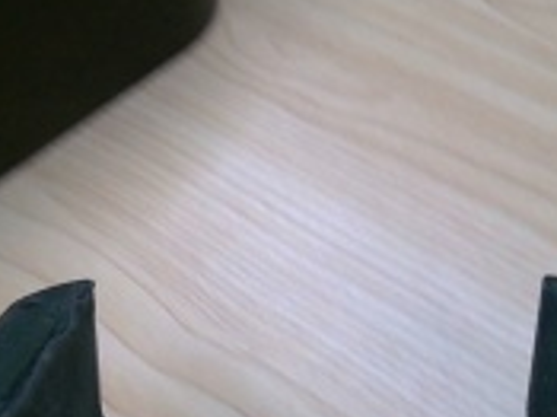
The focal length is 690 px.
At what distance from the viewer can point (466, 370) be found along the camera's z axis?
159mm

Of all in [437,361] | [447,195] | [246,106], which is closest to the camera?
[437,361]

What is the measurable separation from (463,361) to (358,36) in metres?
0.13

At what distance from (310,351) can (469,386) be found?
3.8cm

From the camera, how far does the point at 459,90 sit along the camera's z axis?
221 mm

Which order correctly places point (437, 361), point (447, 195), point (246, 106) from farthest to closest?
1. point (246, 106)
2. point (447, 195)
3. point (437, 361)

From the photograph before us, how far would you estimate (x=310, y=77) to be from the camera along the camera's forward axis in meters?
0.23

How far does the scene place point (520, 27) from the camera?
0.782 feet

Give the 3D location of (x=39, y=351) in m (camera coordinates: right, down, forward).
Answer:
(-0.027, 0.016, 0.076)

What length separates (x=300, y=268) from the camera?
184 millimetres

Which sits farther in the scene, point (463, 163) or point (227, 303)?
point (463, 163)

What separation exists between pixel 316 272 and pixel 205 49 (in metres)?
0.11

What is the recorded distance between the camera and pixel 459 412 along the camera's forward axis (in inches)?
6.01

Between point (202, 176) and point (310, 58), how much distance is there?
0.06 metres

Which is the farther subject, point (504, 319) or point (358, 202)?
point (358, 202)

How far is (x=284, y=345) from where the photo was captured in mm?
169

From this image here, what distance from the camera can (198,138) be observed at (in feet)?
0.73

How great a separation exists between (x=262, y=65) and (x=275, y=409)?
0.417ft

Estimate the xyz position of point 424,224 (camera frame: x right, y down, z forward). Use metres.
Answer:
(0.039, 0.005, 0.189)

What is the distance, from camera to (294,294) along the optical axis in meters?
0.18

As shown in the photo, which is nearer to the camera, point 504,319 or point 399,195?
point 504,319

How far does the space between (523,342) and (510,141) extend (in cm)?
6.7

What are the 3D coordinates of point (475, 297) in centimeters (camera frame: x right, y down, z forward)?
(4.9, 2.2, 17.1)
